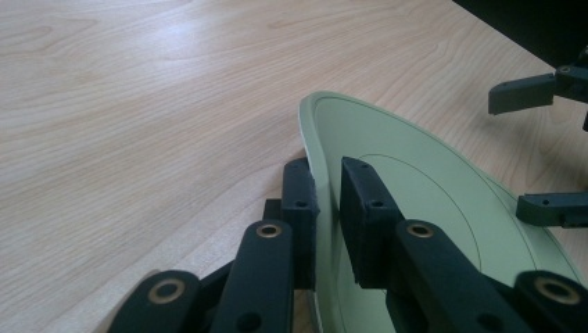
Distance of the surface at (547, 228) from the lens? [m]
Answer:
0.182
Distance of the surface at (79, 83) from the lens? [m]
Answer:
0.163
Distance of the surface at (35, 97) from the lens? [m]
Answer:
0.152
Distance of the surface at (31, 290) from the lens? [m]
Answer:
0.109
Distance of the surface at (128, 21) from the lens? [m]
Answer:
0.201
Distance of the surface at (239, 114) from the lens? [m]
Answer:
0.181
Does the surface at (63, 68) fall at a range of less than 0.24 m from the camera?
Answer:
yes
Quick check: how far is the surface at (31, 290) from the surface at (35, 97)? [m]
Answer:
0.098
